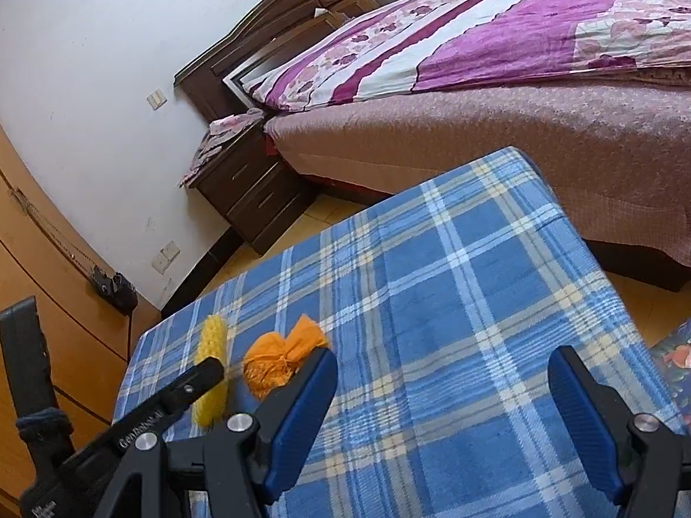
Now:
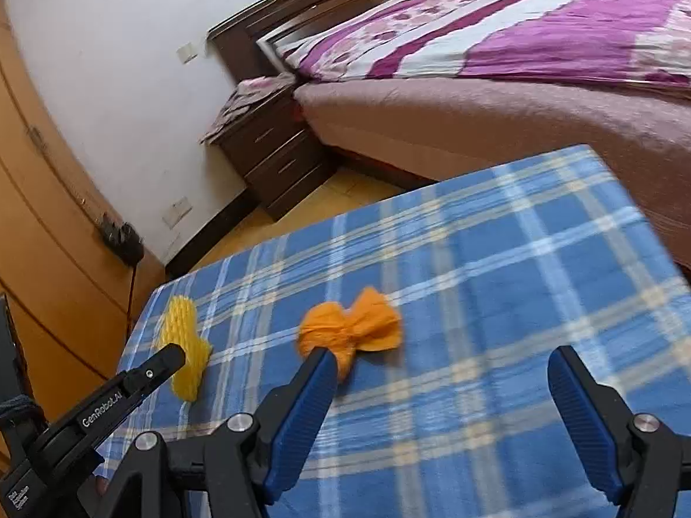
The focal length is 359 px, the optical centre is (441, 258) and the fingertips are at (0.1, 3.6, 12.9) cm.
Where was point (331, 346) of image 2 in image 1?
[271, 372]
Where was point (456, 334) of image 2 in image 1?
[376, 352]
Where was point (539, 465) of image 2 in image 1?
[446, 474]
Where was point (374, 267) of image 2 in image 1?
[313, 295]
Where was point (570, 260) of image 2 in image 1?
[483, 268]
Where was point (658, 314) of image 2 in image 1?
[572, 314]
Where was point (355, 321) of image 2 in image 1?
[290, 348]
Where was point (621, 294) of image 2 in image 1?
[534, 297]
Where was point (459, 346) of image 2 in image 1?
[378, 364]
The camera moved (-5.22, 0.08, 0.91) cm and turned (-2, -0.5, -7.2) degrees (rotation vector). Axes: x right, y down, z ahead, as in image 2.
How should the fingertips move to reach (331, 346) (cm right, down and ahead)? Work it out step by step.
Match in image 1: (271, 372)
Lens distortion: too large to triangulate
Depth ~ 20.2 cm
Right of the camera ~ -6.5 cm
Down from the camera ~ 5.2 cm
Offset = (right, down, depth) - fingertips = (-6.5, 5.2, 20.2) - (0.1, 3.6, 12.9) = (-6.6, 1.6, 7.3) cm
If I closed now, would that point be between the fingertips? no
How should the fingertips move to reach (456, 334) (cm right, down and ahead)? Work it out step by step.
Match in image 1: (376, 352)
Lens distortion: small
Without the rotation = (376, 352) rotated by (2, 0.5, 7.2) degrees = (369, 330)
Parallax in x = 369 - 456 = -87 px
Pixels from centre = 369 - 441 = -72 px
Depth = (focal length * move right - pixels from centre * move ahead) / parallax = (359 * (-5.22) - (-72) * 0.91) / (-87) = (-1873.98 - (-65.52)) / (-87) = -1808.46 / (-87) = 20.8 cm
Right of the camera = (x - centre x) * depth / focal length = (456 - 441) * 20.8 / 359 = 0.9 cm
Down from the camera = (y - centre y) * depth / focal length = (334 - 258) * 20.8 / 359 = 4.4 cm
Offset = (right, down, depth) - fingertips = (0.9, 4.4, 20.8) - (0.1, 3.6, 12.9) = (0.8, 0.8, 7.9) cm
If I closed now, would that point be between the fingertips? no
